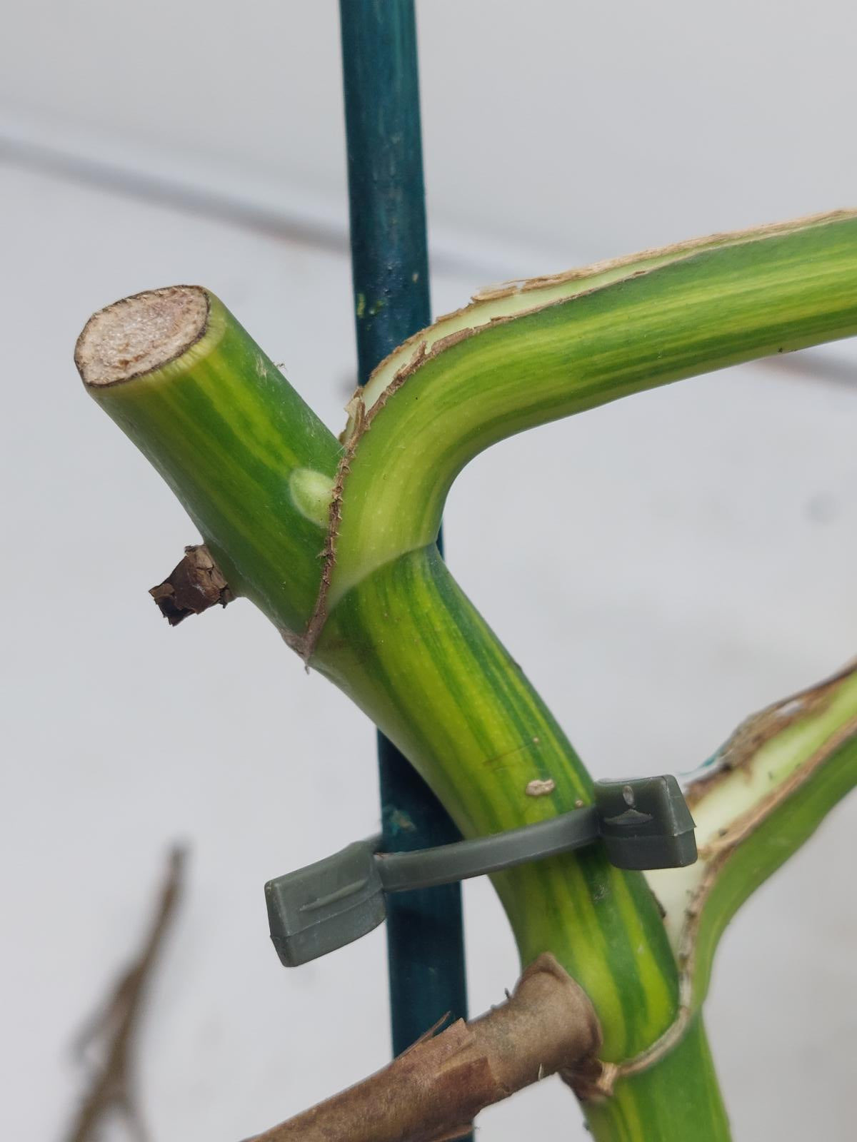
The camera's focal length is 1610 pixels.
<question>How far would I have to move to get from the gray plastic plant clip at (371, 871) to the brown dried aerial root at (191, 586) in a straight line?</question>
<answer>4.1 centimeters</answer>
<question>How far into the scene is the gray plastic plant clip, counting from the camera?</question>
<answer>19.5 centimeters</answer>
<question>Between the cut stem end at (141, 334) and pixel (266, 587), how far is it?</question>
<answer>3.3 centimeters</answer>
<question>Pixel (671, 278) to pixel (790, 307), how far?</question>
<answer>1.5 centimeters</answer>
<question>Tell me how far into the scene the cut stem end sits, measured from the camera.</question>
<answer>18.7 centimeters</answer>
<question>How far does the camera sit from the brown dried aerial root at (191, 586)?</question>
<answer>19.5 centimeters</answer>
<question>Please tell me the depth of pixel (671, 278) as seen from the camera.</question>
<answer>19.3 centimeters</answer>
